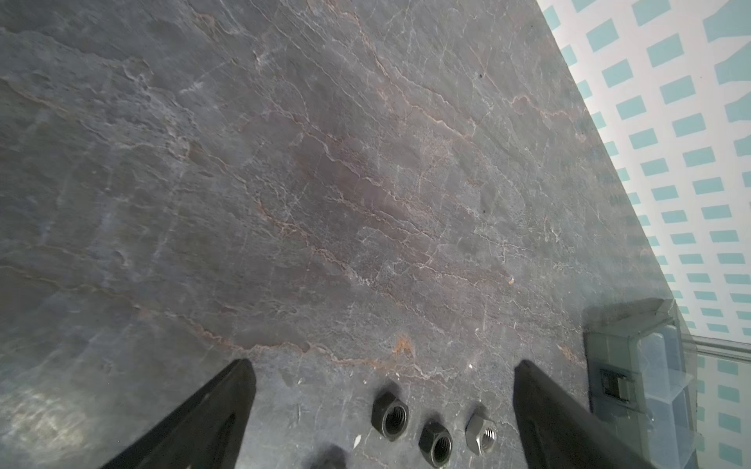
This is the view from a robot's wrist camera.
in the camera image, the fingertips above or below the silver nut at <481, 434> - Above
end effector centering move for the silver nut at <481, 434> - Right 7.9 cm, down 13.8 cm
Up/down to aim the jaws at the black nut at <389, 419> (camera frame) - Down
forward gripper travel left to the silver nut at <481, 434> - 5.2 cm
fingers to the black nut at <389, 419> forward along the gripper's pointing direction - 3.8 cm
